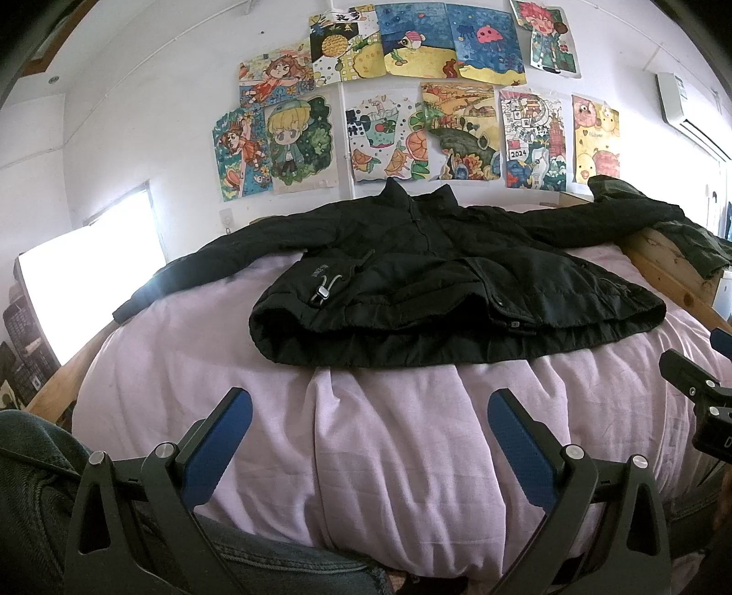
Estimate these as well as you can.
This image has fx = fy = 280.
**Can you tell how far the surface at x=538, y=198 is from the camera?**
820 millimeters

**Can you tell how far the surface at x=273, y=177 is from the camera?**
901 millimeters

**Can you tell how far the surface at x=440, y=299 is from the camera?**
229 millimeters

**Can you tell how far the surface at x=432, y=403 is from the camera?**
199 millimeters

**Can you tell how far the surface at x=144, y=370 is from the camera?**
225 millimeters

